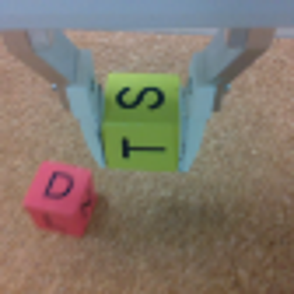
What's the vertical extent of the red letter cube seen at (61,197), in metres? It stands 0.037 meters high.
